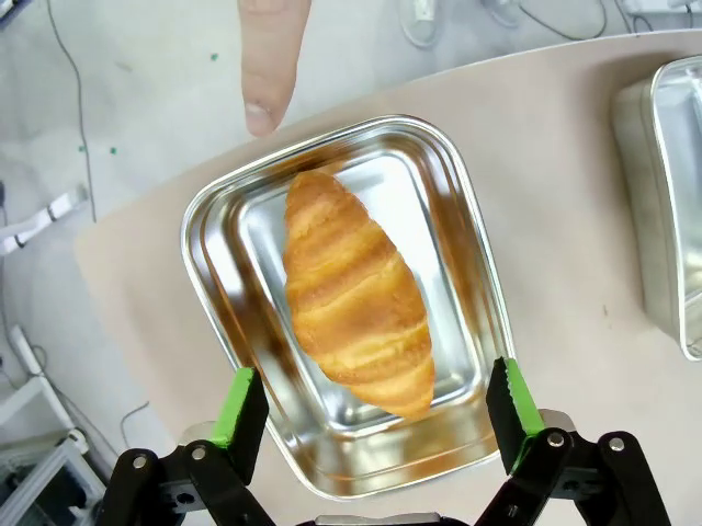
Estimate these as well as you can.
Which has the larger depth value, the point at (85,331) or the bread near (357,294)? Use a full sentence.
Between the point at (85,331) and the bread near (357,294), the one lying at greater depth is the point at (85,331).
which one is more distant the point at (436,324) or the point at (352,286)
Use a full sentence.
Checking the point at (436,324) against the point at (352,286), the farther from the camera turns out to be the point at (436,324).
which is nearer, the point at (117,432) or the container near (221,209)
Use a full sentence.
In the comparison between the point at (117,432) and the container near (221,209), the closer to the camera is the container near (221,209).
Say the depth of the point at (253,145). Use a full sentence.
Measured from the camera, the point at (253,145) is 8.2 in away.
